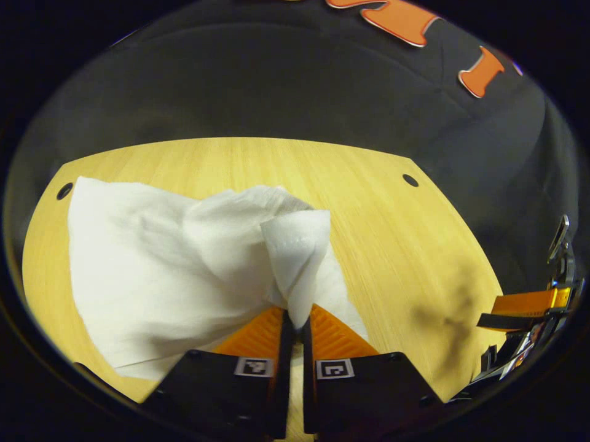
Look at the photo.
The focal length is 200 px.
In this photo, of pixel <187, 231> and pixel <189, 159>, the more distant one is pixel <189, 159>.
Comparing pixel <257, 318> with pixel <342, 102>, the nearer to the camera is pixel <257, 318>.
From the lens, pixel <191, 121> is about 29.7 centimeters away.
